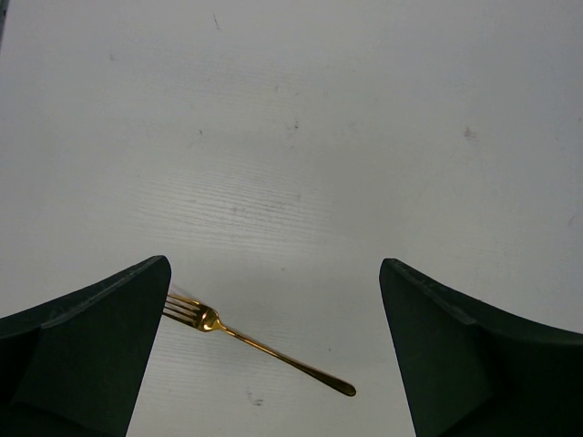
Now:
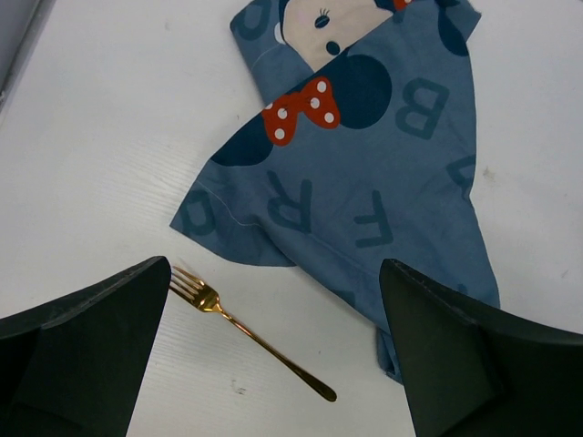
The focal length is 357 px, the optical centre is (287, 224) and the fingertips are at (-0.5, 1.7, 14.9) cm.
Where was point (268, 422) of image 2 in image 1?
[291, 429]
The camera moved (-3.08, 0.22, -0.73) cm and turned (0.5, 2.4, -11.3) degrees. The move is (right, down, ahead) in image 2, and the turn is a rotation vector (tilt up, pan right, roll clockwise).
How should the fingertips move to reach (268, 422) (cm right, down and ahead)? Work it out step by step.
Match in image 1: (291, 429)
Lens distortion: small
With the camera's turn undone = (291, 429) rotated by (-0.5, -2.4, 11.3) degrees = (235, 429)
Parallax in x = 235 - 268 = -33 px
Pixels from centre = 235 - 287 = -52 px
Depth = (focal length * move right - pixels from centre * move ahead) / parallax = (357 * (-3.08) - (-52) * (-0.73)) / (-33) = (-1099.56 - 37.96) / (-33) = -1137.52 / (-33) = 34.5 cm
Right of the camera ≈ -1.9 cm
Down from the camera ≈ 19.4 cm
Offset = (right, down, depth) - fingertips = (-1.9, 19.4, 34.5) - (-0.5, 1.7, 14.9) = (-1.4, 17.7, 19.6) cm
Between the fingers? no
